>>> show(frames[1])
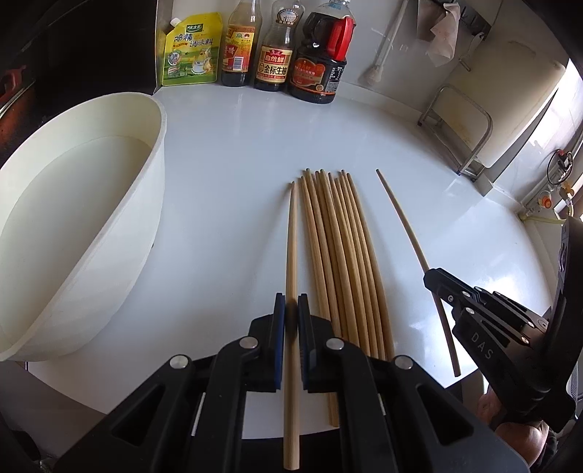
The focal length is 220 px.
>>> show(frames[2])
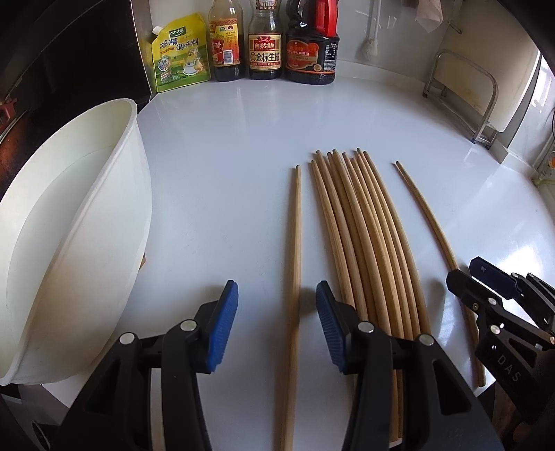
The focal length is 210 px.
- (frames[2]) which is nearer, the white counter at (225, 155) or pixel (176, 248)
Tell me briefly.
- Going with pixel (176, 248).
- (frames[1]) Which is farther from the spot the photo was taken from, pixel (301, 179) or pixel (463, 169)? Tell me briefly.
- Pixel (463, 169), I'd say.
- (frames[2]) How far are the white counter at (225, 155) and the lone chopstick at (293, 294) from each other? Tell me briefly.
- 5.8 inches or so.
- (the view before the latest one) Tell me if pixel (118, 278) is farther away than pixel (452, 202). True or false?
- false
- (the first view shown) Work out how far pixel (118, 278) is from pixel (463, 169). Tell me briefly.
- ~23.0 inches
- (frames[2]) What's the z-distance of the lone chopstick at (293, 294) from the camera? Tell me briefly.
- Roughly 5.0 inches from the viewpoint.
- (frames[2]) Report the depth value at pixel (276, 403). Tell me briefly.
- 3.6 inches, roughly.
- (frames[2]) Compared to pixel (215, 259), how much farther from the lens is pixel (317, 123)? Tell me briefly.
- 3.7 inches behind.
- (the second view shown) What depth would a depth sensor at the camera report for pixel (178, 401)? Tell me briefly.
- Close to 1.6 inches.
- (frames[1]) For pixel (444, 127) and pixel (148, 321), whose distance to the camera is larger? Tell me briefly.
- That would be pixel (444, 127).
